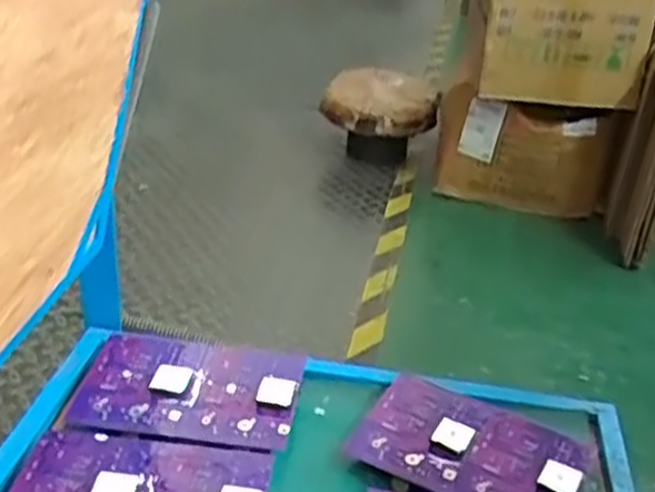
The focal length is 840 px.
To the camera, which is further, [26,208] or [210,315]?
[210,315]

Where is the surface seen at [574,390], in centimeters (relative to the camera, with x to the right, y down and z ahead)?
(39.1, 22.8, 131.3)

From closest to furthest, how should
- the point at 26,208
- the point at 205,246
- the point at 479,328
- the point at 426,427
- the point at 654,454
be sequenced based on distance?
the point at 26,208 < the point at 426,427 < the point at 654,454 < the point at 479,328 < the point at 205,246

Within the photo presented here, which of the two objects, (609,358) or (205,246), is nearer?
(609,358)

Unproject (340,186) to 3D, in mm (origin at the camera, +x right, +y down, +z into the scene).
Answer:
(30, -131, 1841)

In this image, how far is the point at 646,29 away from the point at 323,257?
68.7 cm

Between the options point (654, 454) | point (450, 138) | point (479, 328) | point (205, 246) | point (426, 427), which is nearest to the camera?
point (426, 427)

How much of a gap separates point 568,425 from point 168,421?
376mm

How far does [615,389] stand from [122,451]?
2.909 ft

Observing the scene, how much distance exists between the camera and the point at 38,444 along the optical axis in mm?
720

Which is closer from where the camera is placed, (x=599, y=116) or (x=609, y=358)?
(x=609, y=358)

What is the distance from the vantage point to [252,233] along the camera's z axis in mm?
1610

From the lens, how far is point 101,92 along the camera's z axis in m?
0.699

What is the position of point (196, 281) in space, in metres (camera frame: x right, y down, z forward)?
(-0.234, 0.062, 1.504)

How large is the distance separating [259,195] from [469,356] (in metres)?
0.602

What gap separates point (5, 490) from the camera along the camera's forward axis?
2.210 feet

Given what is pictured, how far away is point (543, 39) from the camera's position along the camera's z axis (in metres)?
1.641

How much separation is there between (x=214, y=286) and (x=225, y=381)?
71.2 cm

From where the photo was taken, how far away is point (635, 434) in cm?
116.1

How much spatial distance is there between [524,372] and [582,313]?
185 millimetres

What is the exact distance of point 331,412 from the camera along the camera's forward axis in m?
0.824

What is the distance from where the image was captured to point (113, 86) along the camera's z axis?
721 millimetres

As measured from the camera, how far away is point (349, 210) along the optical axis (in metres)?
1.714
